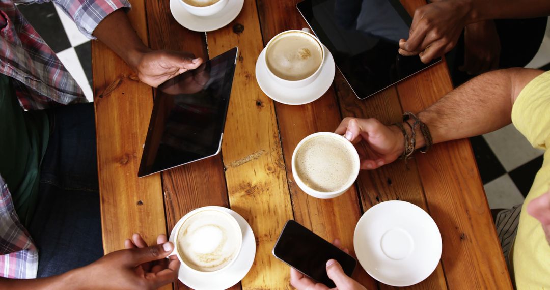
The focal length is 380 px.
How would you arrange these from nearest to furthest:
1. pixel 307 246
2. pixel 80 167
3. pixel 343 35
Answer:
pixel 307 246
pixel 343 35
pixel 80 167

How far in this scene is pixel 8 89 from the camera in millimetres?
1168

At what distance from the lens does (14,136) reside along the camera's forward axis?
117cm

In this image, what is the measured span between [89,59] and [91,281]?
1634mm

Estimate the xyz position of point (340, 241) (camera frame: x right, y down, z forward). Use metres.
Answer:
(0.16, 0.24, 0.93)

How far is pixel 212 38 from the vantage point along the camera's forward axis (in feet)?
3.68

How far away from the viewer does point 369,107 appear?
1.05 m

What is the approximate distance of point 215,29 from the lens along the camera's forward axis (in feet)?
3.64

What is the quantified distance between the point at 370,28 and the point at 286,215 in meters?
0.59

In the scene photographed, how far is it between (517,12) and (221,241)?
42.0 inches

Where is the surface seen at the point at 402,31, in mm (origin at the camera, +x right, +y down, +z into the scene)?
(365, -324, 1094)

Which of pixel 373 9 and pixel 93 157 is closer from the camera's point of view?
pixel 373 9

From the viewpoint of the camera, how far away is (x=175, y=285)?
3.03ft

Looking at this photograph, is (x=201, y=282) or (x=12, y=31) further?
(x=12, y=31)

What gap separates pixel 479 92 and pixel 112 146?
100cm

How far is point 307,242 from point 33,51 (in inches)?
41.8

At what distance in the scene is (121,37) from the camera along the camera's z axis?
109cm

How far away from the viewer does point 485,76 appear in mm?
1029

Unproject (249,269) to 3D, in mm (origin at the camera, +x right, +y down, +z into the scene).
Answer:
(-61, 296, 908)

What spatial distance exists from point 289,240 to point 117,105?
24.0 inches

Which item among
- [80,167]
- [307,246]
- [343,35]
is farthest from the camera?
[80,167]

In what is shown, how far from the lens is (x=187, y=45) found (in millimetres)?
1123

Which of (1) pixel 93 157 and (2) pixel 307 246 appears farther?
(1) pixel 93 157
